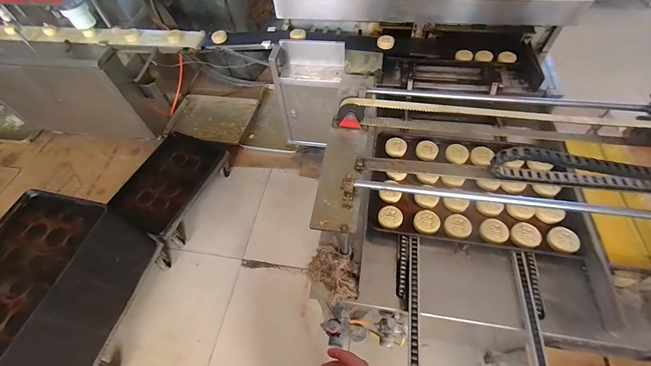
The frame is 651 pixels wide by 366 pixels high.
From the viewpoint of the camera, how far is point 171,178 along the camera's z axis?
165.9 centimetres

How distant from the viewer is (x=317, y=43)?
4.469 ft

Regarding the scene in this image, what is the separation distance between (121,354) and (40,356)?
27.9 cm

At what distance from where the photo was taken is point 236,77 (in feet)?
7.363

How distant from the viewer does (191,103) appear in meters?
2.141

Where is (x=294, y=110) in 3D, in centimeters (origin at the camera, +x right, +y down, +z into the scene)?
(-16.0, -37.9, 155.4)

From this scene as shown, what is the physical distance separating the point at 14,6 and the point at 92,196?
1.067 meters

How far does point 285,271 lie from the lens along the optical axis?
147.5 centimetres

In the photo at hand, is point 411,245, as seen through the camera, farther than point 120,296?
No

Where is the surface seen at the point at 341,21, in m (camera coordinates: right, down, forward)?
(0.079, -0.784, 1.441)

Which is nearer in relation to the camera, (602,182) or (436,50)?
(602,182)

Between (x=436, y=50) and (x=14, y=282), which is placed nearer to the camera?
(x=14, y=282)

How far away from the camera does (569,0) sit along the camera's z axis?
119.8cm

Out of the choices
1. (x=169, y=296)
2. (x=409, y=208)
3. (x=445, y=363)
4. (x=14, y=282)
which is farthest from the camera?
(x=169, y=296)

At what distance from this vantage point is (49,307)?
3.264 feet

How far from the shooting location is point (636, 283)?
750 millimetres

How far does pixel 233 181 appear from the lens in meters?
1.758

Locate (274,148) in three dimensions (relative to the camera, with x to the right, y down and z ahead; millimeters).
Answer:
(-332, -226, 1947)

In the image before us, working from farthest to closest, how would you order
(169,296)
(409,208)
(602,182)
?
(169,296) → (409,208) → (602,182)

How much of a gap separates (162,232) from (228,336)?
59.3cm

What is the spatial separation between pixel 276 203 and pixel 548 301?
1278 mm

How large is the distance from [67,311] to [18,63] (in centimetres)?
139.7

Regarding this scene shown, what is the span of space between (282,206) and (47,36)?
1.491 meters
